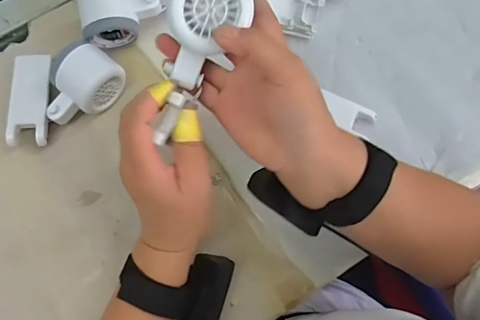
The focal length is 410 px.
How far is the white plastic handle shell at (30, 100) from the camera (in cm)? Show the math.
Edge pixels: (44, 54), (39, 146)
Real size ≈ 9.8 cm
Size in the image = √((44 - 39)² + (146 - 54)²) = 92 px
Depth = focal length × real size / size in the image = 410 × 9.8 / 92 = 43.7 cm
